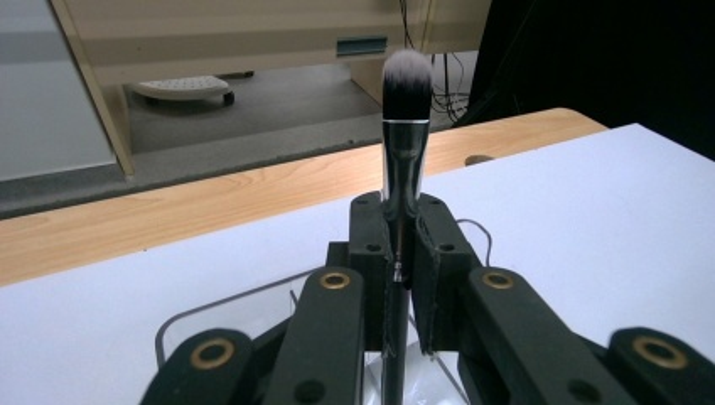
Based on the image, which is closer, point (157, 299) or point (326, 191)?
point (157, 299)

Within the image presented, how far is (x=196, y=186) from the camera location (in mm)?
348

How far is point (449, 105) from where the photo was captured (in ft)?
6.059

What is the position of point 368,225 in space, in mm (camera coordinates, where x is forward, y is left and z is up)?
(90, -3, -6)

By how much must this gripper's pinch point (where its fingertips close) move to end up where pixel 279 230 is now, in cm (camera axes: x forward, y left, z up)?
(17.3, 7.2, -1.5)

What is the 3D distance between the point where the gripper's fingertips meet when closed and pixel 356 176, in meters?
0.271

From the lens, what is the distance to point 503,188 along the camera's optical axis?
0.356 meters

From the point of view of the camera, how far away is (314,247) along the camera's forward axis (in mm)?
277

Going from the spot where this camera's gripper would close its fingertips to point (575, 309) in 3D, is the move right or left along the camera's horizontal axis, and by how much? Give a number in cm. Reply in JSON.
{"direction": "right", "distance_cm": 14.1}

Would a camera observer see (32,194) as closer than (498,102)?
Yes

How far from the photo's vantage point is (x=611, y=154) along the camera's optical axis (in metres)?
0.424

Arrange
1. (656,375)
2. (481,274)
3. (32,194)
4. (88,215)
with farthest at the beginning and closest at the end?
(32,194), (88,215), (481,274), (656,375)

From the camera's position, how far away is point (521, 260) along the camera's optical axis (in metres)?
0.284

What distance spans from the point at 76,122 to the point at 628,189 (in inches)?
52.27

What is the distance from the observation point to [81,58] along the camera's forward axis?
1000 mm

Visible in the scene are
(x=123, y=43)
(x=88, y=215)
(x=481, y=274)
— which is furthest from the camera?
(x=123, y=43)

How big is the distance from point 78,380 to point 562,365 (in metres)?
0.237

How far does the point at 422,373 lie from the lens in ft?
0.682

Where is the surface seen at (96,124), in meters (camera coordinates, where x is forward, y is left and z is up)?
(1.099, 0.791, 0.237)

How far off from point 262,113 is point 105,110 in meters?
0.652

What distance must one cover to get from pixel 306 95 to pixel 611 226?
168.7 centimetres

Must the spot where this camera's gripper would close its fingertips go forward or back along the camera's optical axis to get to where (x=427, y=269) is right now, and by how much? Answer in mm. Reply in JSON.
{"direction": "back", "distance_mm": 30}

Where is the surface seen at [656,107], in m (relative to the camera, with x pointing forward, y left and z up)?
(1.085, -0.893, 0.284)

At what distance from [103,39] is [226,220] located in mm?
1023

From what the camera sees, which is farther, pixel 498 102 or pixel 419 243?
pixel 498 102

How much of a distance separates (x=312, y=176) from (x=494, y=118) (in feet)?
4.119

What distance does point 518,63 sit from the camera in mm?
1300
